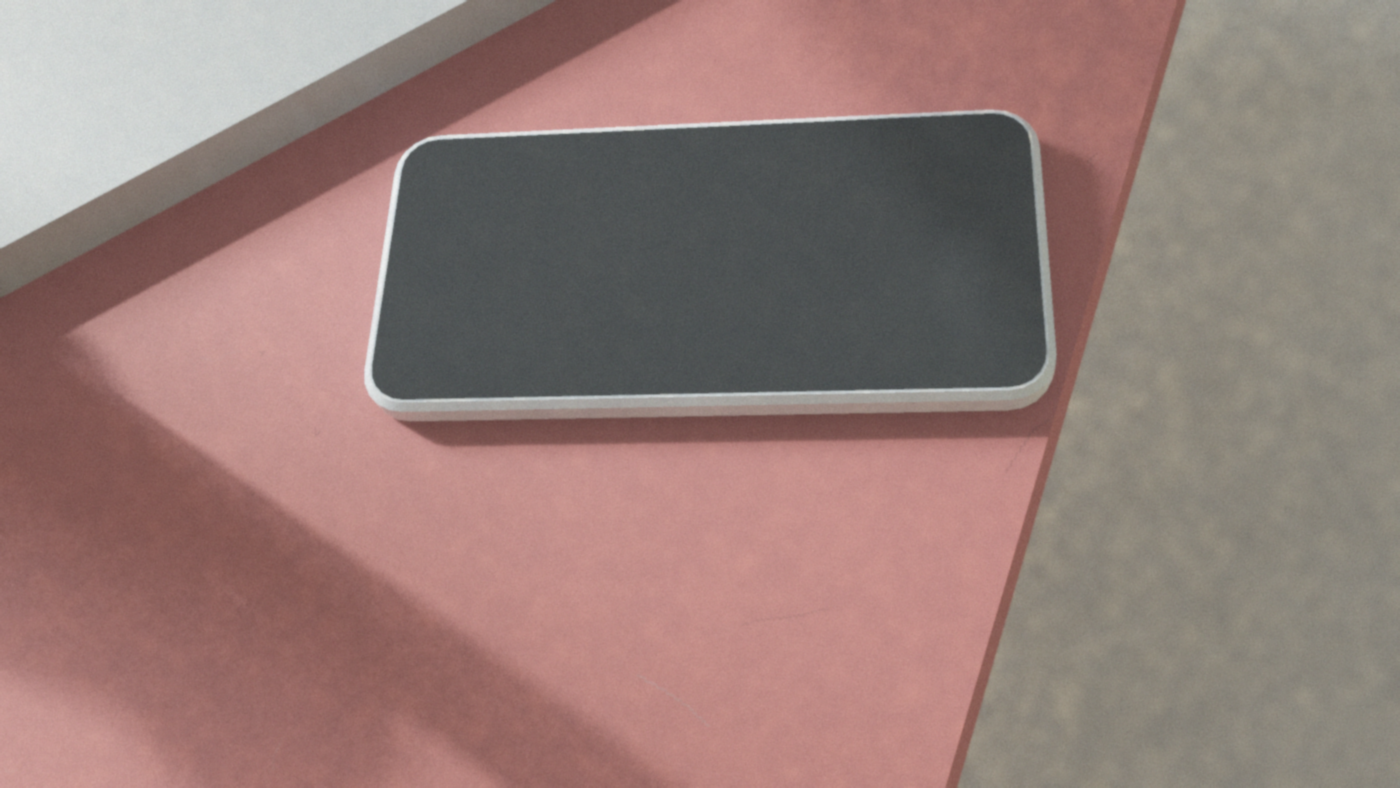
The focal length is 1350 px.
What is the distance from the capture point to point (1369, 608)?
1041mm

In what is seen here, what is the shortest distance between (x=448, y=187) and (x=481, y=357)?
0.044m

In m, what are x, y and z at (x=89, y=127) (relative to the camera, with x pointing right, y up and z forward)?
(-0.142, 0.062, 0.314)

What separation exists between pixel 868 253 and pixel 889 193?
1.5cm

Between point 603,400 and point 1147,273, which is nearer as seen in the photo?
point 603,400

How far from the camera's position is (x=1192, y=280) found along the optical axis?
1.175 m

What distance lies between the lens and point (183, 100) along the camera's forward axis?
1.030 feet

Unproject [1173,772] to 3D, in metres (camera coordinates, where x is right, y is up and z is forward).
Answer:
(0.354, -0.283, 1.010)

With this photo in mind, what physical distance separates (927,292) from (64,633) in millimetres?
190

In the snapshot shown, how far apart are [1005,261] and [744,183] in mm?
58

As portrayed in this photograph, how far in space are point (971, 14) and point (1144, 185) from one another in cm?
97.4

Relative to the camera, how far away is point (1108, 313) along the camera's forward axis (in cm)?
117.2

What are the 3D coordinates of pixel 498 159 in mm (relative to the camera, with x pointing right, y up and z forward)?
(-45, 53, 302)

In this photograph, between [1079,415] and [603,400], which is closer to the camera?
[603,400]

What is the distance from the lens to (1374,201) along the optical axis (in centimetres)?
118.3

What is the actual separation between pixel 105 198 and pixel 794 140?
15.7cm

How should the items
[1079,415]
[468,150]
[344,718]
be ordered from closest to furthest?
1. [344,718]
2. [468,150]
3. [1079,415]

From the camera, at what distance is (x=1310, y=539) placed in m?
1.069

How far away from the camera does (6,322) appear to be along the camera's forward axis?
0.312 meters

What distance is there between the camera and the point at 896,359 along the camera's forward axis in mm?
269

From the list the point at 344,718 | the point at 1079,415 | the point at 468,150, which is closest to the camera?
the point at 344,718

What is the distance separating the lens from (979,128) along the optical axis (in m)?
0.289
